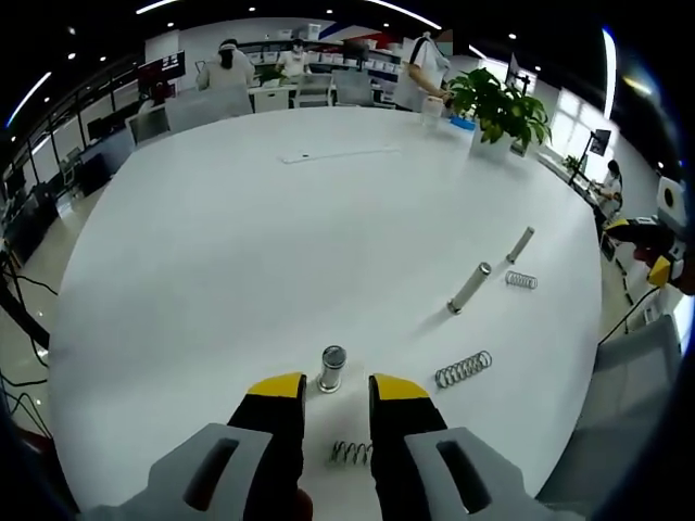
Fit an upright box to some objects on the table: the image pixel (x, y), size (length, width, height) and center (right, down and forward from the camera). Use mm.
metal cylinder: [333, 358]; [14, 12, 58]; [-10, 66, 122] mm

